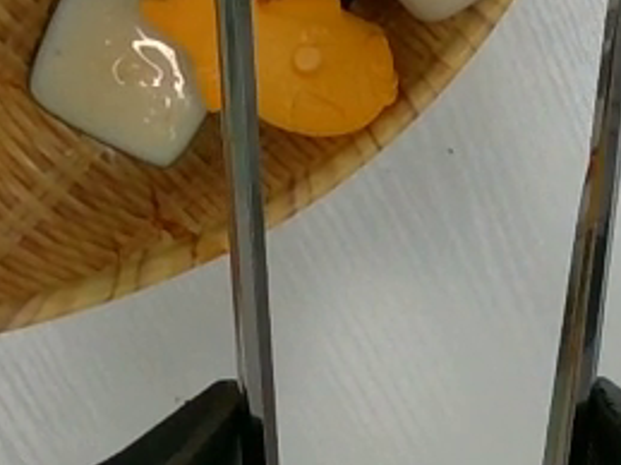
Please tell me the depth of pixel (188, 101) as seen from the camera. Roughly is fine.
24 centimeters.
Tell me how far into the scene pixel (360, 415) sits, measured from the camera. Roughly is fine.
29 centimeters.
Give the depth of pixel (475, 413) relative to the camera. Roughly is fine.
29 centimeters.
Tell me the distance from the camera to pixel (118, 312). Roughly is fine.
28 centimeters.
For this image, determine the depth of pixel (363, 389). Roughly is fine.
29 centimeters.
